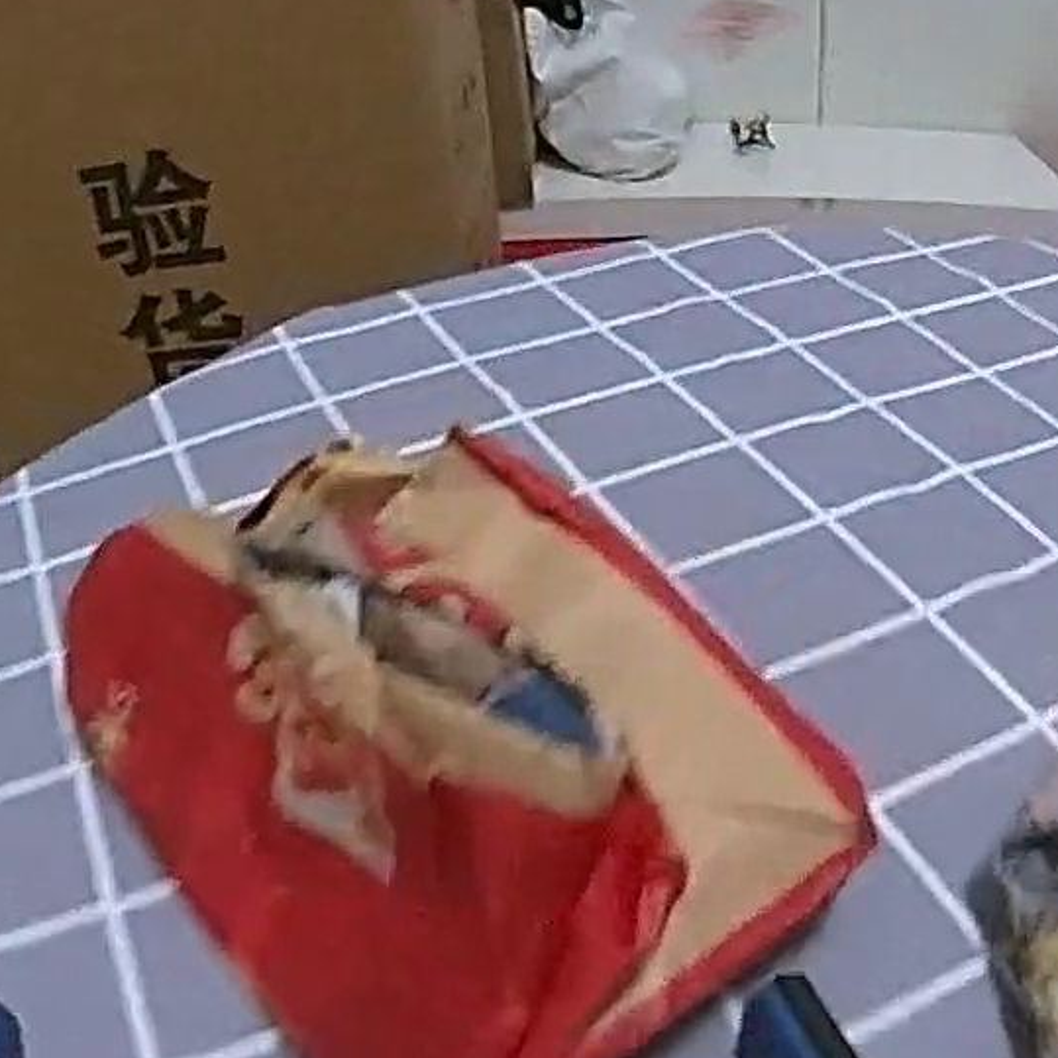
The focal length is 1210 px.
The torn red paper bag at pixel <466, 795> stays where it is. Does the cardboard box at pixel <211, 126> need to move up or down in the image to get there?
Down
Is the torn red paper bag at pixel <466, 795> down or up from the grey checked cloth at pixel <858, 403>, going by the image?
Down
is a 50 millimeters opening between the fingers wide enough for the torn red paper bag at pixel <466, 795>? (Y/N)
N
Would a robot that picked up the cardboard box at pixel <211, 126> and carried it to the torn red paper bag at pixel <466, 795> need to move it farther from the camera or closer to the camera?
Closer
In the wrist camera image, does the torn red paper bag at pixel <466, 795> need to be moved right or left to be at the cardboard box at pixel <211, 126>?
Left
